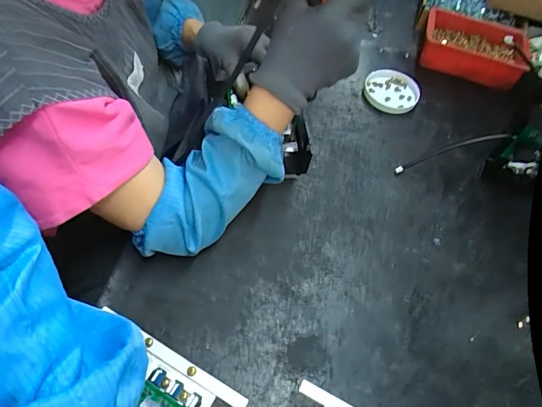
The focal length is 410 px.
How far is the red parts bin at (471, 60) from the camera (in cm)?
83.5
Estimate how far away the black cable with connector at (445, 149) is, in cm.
63.9
